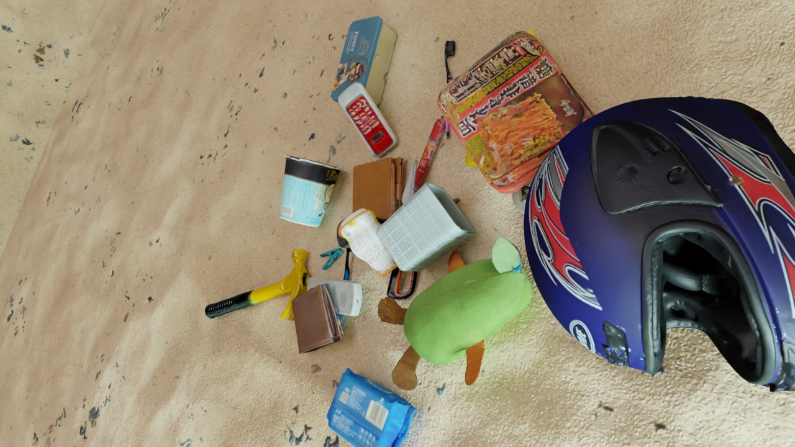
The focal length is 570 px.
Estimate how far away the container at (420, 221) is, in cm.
85.4
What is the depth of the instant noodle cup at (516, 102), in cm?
79.8
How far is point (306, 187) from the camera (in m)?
1.023
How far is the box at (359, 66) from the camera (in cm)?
109.6
